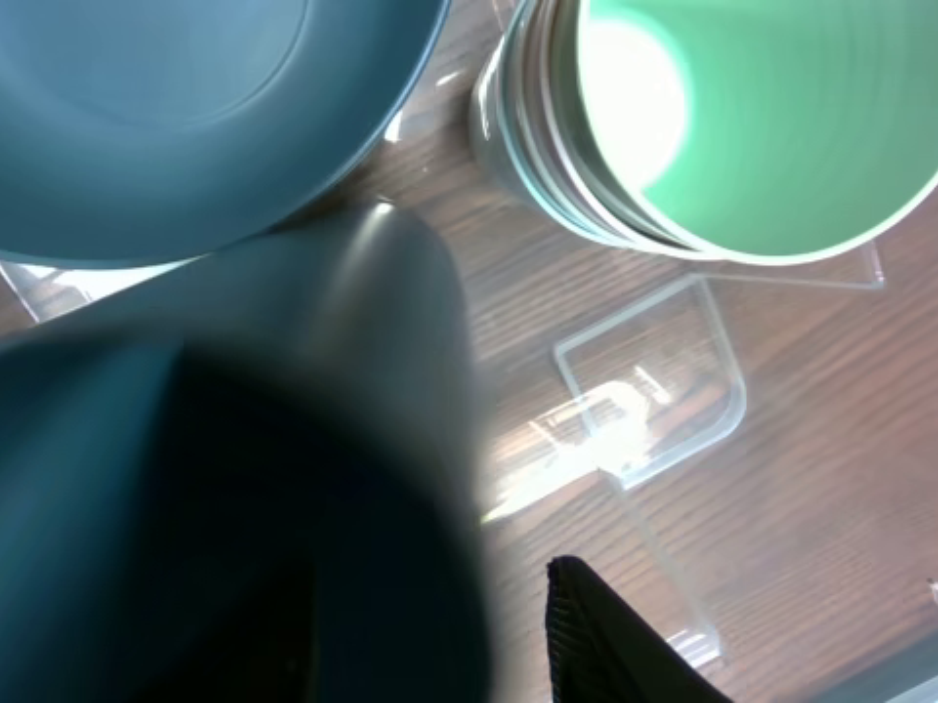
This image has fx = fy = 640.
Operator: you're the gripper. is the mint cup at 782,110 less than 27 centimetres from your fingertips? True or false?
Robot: true
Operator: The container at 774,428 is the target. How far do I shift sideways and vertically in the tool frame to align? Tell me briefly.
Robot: It's 15.7 centimetres to the right and 8.8 centimetres down.
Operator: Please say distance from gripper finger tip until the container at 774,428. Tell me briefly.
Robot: About 25.3 centimetres.
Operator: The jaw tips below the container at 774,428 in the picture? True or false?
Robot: True.
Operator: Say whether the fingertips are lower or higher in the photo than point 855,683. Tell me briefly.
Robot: The fingertips are higher in the photo.
